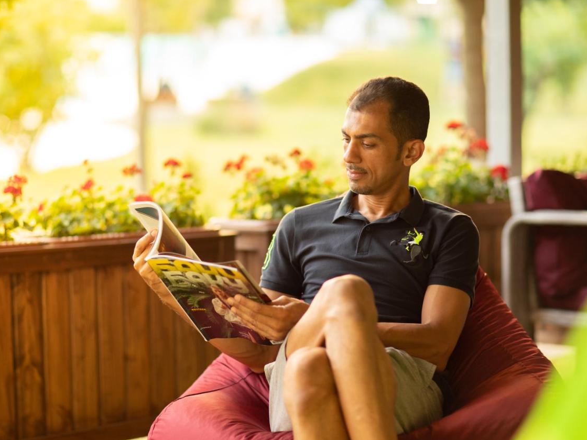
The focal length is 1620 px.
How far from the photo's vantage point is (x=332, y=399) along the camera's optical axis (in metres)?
3.21

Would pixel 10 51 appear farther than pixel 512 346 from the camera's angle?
Yes

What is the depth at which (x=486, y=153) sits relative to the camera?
9.67 m

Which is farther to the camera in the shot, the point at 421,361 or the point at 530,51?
the point at 530,51

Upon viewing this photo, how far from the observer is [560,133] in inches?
1312

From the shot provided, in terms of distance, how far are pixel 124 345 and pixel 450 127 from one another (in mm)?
3139

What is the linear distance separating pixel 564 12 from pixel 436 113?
3359 millimetres

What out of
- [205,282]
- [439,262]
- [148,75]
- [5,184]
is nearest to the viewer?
[205,282]

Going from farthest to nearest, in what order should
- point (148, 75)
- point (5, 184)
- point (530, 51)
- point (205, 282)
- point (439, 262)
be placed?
point (530, 51) → point (148, 75) → point (5, 184) → point (439, 262) → point (205, 282)

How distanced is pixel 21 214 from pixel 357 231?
5.59 ft

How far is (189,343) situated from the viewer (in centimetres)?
605

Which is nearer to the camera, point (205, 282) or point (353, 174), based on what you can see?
point (205, 282)

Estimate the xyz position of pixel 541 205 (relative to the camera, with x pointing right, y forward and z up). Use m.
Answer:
(1.07, 7.02, 0.06)

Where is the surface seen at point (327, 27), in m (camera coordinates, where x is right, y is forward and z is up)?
(0.72, 34.19, 4.06)

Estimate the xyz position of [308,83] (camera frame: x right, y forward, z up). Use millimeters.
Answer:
(315, 34189, 2891)

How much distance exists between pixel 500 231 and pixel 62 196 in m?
3.16

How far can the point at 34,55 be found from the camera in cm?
1932

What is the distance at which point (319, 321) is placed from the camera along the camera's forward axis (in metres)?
3.41

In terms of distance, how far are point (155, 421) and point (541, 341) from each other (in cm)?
364

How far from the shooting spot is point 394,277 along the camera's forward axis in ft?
13.9

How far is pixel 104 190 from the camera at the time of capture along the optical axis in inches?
241

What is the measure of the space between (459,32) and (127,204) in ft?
19.1

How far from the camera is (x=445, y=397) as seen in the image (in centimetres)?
419
